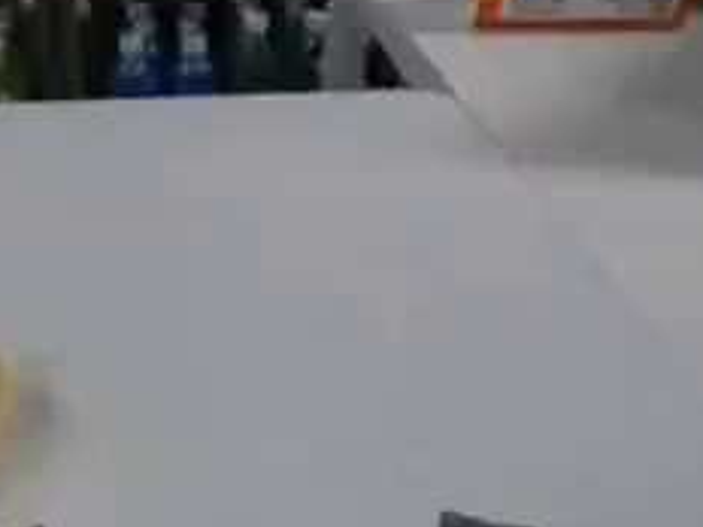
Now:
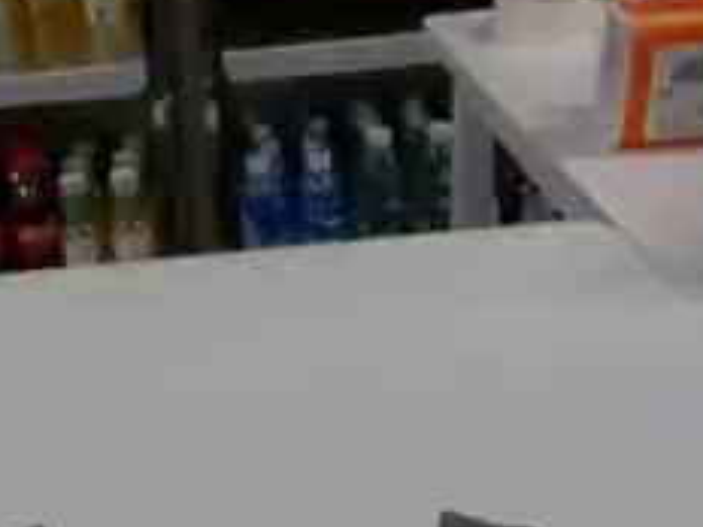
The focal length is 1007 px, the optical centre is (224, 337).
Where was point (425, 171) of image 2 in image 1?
[299, 57]
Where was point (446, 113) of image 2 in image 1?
[323, 3]
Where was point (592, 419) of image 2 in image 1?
[408, 273]
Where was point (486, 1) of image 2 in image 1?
out of view
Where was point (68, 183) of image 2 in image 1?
out of view
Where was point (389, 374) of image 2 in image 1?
[212, 223]
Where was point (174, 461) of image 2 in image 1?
out of view
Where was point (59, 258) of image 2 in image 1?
out of view
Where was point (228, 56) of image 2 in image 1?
out of view
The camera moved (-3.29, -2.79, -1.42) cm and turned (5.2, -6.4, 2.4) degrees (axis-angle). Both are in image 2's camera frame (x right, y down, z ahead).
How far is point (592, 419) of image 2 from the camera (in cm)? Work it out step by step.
In image 1: (408, 273)
Lens distortion: small
With the camera's turn undone = (408, 273) rotated by (-5.2, 6.4, -2.4) degrees = (526, 354)
Disparity in x = 526 - 592 = -66 px
Pixels from centre = 526 - 224 = 302 px
Depth = (focal length * move right - pixels from centre * move ahead) / disparity = (1007 * (-3.29) - 302 * (-1.42)) / (-66) = (-3313.03 - (-428.84)) / (-66) = -2884.19 / (-66) = 43.7 cm
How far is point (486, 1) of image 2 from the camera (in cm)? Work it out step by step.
In image 1: out of view, so can't triangulate
Depth: about 129.4 cm
